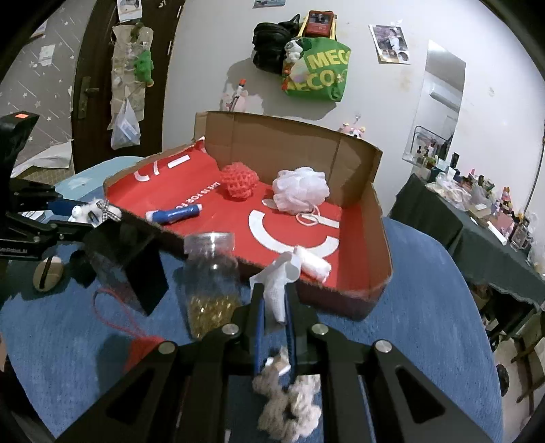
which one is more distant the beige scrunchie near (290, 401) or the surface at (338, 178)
The surface at (338, 178)
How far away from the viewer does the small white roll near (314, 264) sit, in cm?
About 22.1 centimetres
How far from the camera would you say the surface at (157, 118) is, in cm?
About 126.9 centimetres
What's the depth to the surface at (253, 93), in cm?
About 108.3 centimetres
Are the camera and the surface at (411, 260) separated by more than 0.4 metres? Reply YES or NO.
NO
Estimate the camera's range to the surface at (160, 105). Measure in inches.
About 48.3 inches
